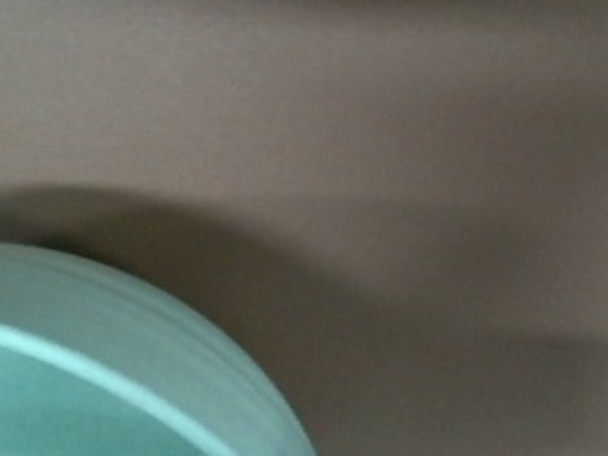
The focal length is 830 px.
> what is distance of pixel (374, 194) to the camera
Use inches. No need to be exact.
That's 6 in.
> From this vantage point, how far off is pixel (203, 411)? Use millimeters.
It's roughly 122 mm from the lens.
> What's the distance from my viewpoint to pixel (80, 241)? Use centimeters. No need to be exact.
Approximately 17 cm.
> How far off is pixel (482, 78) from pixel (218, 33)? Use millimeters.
About 48 mm.
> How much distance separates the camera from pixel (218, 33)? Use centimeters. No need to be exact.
I'd say 15 cm.
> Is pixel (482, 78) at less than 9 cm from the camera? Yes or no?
no
